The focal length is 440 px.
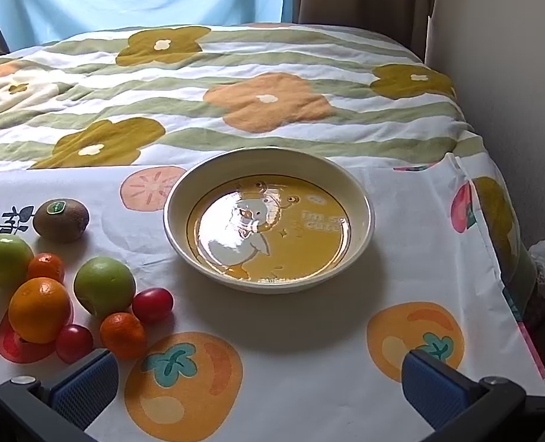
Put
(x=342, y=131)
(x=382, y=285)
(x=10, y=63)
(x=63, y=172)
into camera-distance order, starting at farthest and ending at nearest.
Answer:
(x=10, y=63) > (x=342, y=131) > (x=63, y=172) > (x=382, y=285)

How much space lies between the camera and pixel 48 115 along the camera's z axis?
3.265ft

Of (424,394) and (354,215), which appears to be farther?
(354,215)

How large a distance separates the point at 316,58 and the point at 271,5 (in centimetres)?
59.9

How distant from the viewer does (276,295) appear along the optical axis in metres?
0.384

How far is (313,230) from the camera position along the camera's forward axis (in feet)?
1.431

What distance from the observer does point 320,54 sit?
1191 millimetres

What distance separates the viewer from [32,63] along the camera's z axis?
1174 millimetres

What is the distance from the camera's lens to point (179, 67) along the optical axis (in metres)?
1.139

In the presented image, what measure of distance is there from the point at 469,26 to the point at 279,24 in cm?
60.3

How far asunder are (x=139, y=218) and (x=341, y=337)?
0.794 ft

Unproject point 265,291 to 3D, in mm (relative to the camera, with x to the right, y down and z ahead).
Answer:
(-5, 57, 354)

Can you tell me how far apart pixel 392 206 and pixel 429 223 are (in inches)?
1.78

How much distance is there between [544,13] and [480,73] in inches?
13.49

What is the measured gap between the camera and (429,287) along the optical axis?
39.5 cm

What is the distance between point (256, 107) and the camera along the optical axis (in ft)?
3.195

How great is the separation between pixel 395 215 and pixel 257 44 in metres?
0.931

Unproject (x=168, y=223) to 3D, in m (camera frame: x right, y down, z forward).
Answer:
(-0.095, 0.001, 0.396)

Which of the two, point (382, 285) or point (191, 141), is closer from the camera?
point (382, 285)

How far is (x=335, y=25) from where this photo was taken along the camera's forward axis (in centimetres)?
150.3

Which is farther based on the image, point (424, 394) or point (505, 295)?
point (505, 295)

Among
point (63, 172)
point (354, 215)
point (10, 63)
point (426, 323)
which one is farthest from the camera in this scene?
point (10, 63)

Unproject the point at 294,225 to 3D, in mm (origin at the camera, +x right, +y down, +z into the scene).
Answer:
(22, 4, 441)
